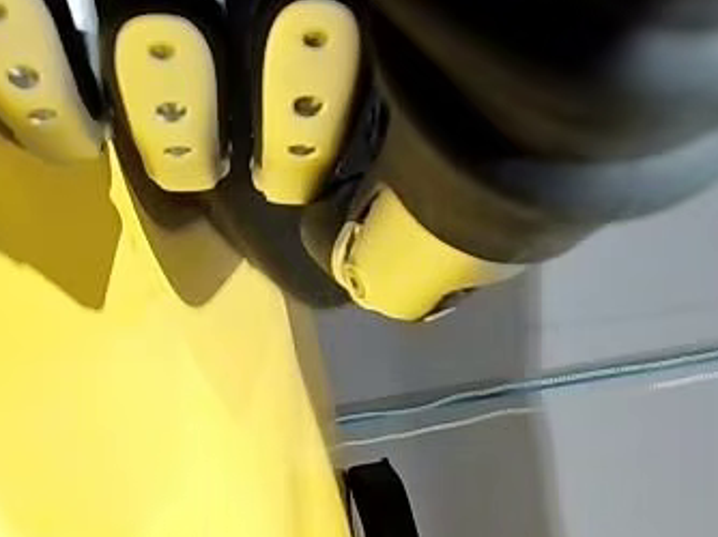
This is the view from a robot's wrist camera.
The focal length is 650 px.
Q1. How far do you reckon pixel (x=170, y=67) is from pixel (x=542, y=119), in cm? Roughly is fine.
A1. The distance is about 6 cm.

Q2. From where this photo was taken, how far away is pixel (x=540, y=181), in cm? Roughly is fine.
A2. 9 cm.

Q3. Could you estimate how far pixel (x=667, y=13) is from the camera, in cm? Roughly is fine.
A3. About 7 cm from the camera.

